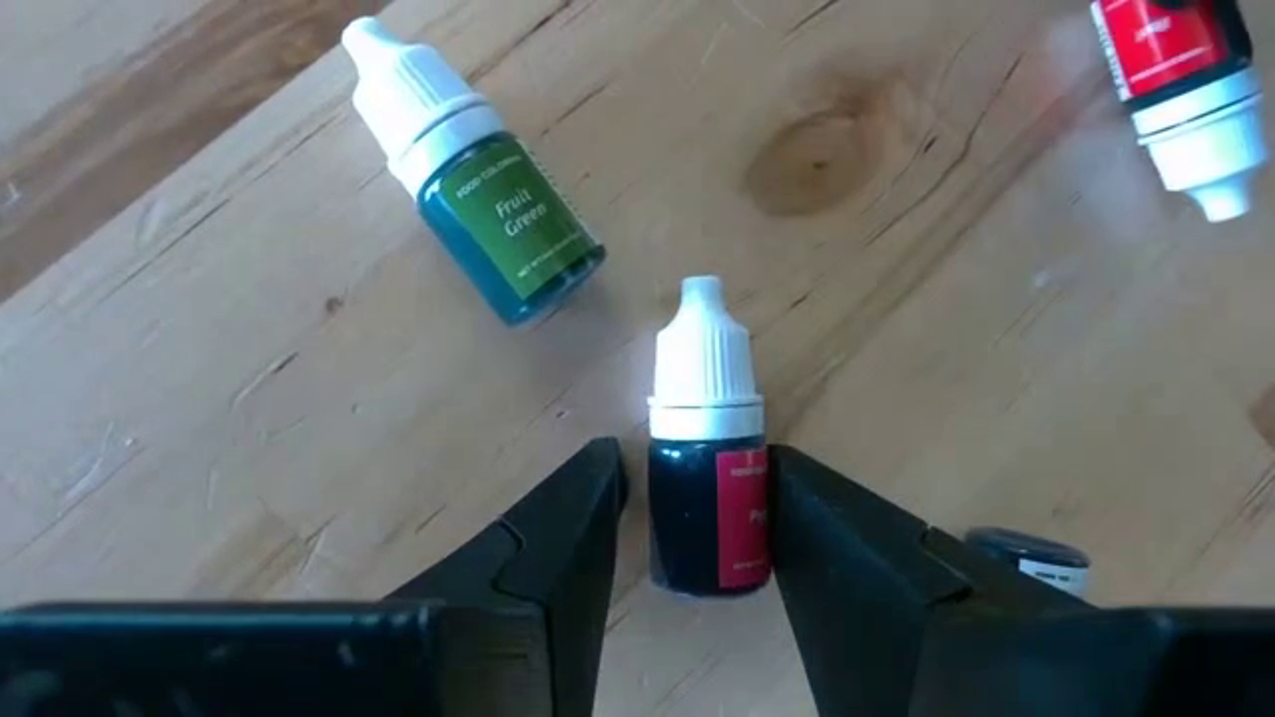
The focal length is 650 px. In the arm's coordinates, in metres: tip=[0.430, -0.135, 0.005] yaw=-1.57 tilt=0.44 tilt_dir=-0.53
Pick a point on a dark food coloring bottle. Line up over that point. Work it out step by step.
Dark food coloring bottle: at (708, 488)
Where the gripper would land: (701, 475)
Offset right in the image ≈ -0.006 m
Offset up in the image ≈ 0.002 m
Image right, in the arm's axes = (cos(yaw), sin(yaw)) = (cos(-1.57), sin(-1.57)) = (0.001, -1.000)
Image up, in the arm's axes = (-sin(yaw), cos(yaw)) = (1.000, 0.001)
Move = offset right × image right + offset up × image up = -0.006 × (0.001, -1.000) + 0.002 × (1.000, 0.001) = (0.002, 0.006) m
New position = tip + move = (0.430, -0.135) + (0.002, 0.006) = (0.432, -0.129) m
Distance to move = √(0.002² + 0.006²) = 0.006 m
Lined up before the move (within 0.02 m)? 0.006 < 0.02, so yes
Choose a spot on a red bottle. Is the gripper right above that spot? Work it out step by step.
Red bottle: at (1176, 82)
Where the gripper would land: (701, 475)
Offset right in the image ≈ 0.080 m
Offset up in the image ≈ 0.067 m
Image right, in the arm's axes = (cos(yaw), sin(yaw)) = (cos(-1.57), sin(-1.57)) = (0.001, -1.000)
Image up, in the arm's axes = (-sin(yaw), cos(yaw)) = (1.000, 0.001)
Move = offset right × image right + offset up × image up = 0.080 × (0.001, -1.000) + 0.067 × (1.000, 0.001) = (0.067, -0.080) m
New position = tip + move = (0.430, -0.135) + (0.067, -0.080) = (0.497, -0.215) m
Distance to move = √(0.067² + (-0.080)²) = 0.104 m
Lined up (within 0.02 m)? 0.104 ≥ 0.02, so no
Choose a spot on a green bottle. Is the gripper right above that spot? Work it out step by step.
Green bottle: at (489, 200)
Where the gripper would land: (701, 475)
Offset right in the image ≈ -0.035 m
Offset up in the image ≈ 0.040 m
Image right, in the arm's axes = (cos(yaw), sin(yaw)) = (cos(-1.57), sin(-1.57)) = (0.001, -1.000)
Image up, in the arm's axes = (-sin(yaw), cos(yaw)) = (1.000, 0.001)
Move = offset right × image right + offset up × image up = -0.035 × (0.001, -1.000) + 0.040 × (1.000, 0.001) = (0.040, 0.035) m
New position = tip + move = (0.430, -0.135) + (0.040, 0.035) = (0.470, -0.100) m
Distance to move = √(0.040² + 0.035²) = 0.053 m
Lined up (within 0.02 m)? 0.053 ≥ 0.02, so no
